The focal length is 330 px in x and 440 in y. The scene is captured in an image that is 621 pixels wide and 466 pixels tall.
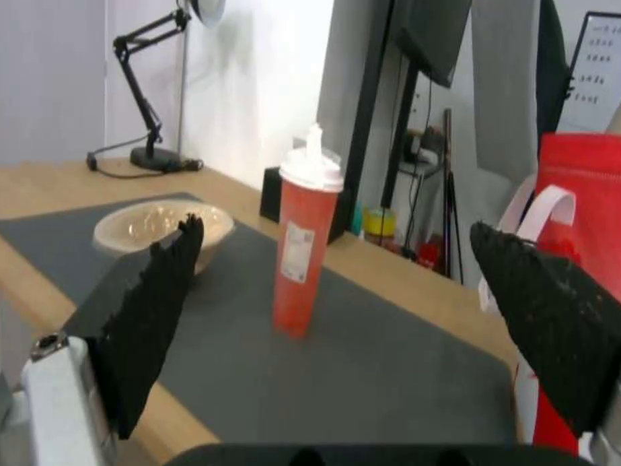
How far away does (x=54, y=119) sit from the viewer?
118.6 cm

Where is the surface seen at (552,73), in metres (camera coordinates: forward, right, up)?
(1.437, 1.075, 0.534)

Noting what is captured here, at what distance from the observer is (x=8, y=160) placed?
109.1cm

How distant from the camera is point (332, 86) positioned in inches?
37.18

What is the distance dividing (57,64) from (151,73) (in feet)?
1.051

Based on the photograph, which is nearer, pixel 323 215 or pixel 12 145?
pixel 323 215

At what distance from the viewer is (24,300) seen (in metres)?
0.417

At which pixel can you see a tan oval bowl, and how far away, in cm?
(159, 225), 55.5 cm

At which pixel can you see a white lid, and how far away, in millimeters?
[311, 168], 423 millimeters

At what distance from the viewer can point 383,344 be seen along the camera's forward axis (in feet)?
1.688

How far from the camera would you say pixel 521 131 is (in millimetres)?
1496

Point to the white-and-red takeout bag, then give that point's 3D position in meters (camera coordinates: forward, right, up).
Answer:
[587, 210], at (0.263, 0.225, 0.014)

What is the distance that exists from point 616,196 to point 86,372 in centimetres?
32.8

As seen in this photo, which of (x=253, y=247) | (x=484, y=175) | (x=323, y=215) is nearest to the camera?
(x=323, y=215)

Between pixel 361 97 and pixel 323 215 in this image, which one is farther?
pixel 361 97

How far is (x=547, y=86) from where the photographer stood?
144.1 cm

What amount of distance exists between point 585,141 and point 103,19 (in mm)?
1516

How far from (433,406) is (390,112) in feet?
3.572

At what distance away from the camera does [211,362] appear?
0.405 metres

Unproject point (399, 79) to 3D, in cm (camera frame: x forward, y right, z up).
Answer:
(134.6, 36.9, 47.7)
